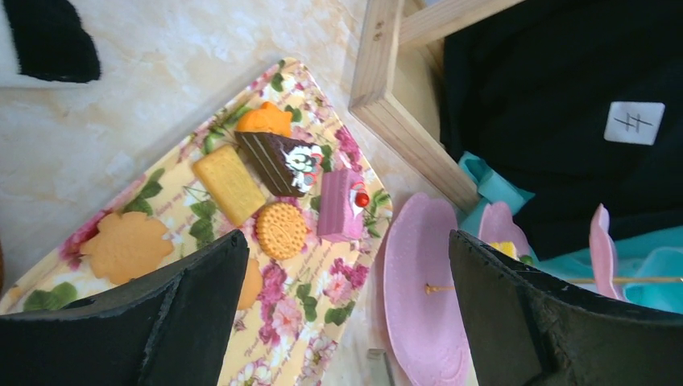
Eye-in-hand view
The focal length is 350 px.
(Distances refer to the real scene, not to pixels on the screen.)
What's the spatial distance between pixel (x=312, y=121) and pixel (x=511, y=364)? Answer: approx. 30.1 cm
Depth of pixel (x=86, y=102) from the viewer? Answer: approx. 20.8 cm
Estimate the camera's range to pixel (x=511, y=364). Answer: approx. 9.2 cm
